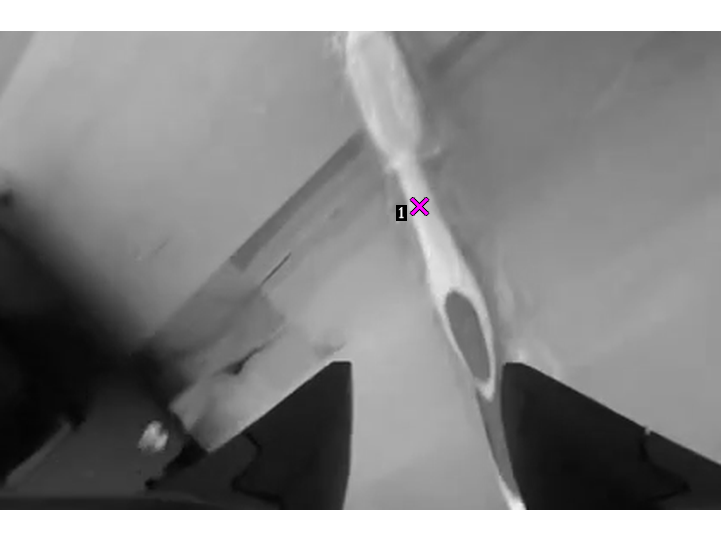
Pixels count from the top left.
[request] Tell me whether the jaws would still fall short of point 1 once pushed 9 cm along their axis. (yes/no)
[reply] no
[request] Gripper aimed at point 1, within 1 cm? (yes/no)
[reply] no
